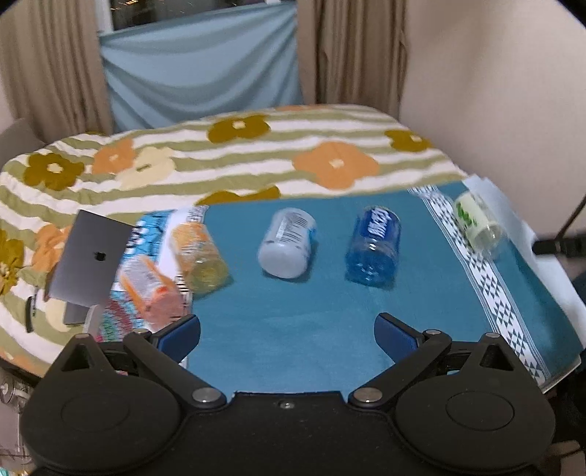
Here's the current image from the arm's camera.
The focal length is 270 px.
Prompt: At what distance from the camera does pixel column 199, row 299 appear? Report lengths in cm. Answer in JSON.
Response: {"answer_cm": 33}

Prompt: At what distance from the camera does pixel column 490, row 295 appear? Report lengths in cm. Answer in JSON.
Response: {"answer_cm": 31}

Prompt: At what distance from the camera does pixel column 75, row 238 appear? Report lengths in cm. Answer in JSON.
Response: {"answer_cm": 52}

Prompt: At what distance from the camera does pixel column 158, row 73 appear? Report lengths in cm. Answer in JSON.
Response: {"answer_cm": 109}

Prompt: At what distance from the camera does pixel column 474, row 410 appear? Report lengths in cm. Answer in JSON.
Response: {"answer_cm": 5}

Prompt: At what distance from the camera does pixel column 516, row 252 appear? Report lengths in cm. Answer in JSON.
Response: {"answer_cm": 34}

